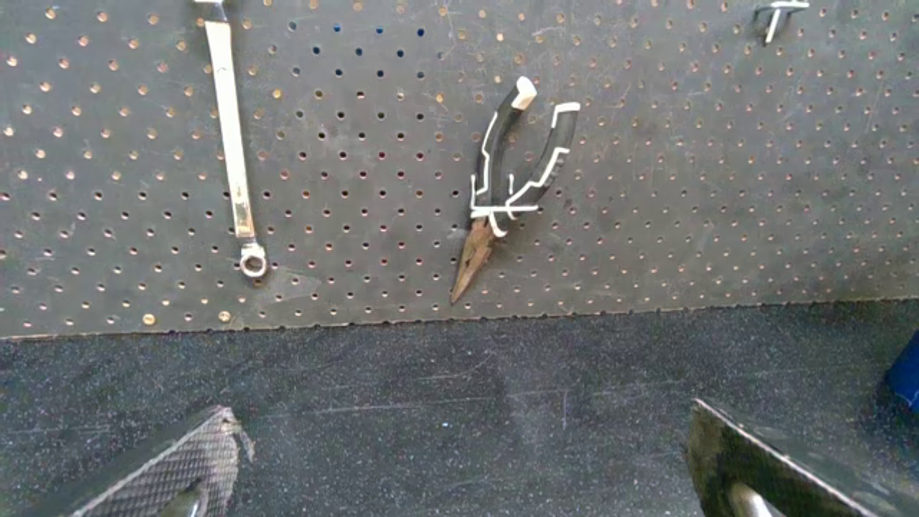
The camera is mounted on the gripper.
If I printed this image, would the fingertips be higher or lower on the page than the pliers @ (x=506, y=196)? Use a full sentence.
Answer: The fingertips are lower in the image.
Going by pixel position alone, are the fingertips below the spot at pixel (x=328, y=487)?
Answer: No.
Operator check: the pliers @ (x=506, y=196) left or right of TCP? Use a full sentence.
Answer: The lateral correction needed for the pliers @ (x=506, y=196) is to the right.
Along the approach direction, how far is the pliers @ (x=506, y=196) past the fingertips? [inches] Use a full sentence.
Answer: Looking down the gripper's axis, the fingertips are behind the pliers @ (x=506, y=196) by 10.1 inches.
